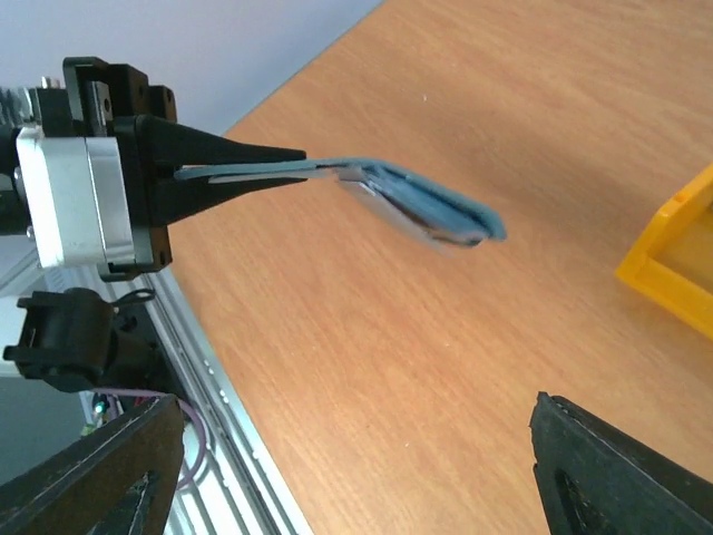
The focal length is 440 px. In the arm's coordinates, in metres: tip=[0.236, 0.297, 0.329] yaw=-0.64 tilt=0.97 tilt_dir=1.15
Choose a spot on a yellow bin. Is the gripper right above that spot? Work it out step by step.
Yellow bin: pixel (662, 278)
Where the gripper would land: (473, 475)
Offset right in the image: about 0.165 m
Offset up in the image: about 0.135 m
Image right, in the arm's axes = (cos(yaw), sin(yaw)) = (cos(-0.64), sin(-0.64)) = (0.802, -0.597)
Image up, in the arm's axes = (-sin(yaw), cos(yaw)) = (0.597, 0.802)
Move = offset right * image right + offset up * image up = 0.165 * (0.802, -0.597) + 0.135 * (0.597, 0.802) = (0.213, 0.010) m
Goal = tip + move = (0.236, 0.297) + (0.213, 0.010) = (0.449, 0.307) m
Distance to move = sqrt(0.213^2 + 0.010^2) = 0.213 m
Lined up (within 0.02 m)? 0.213 >= 0.02, so no
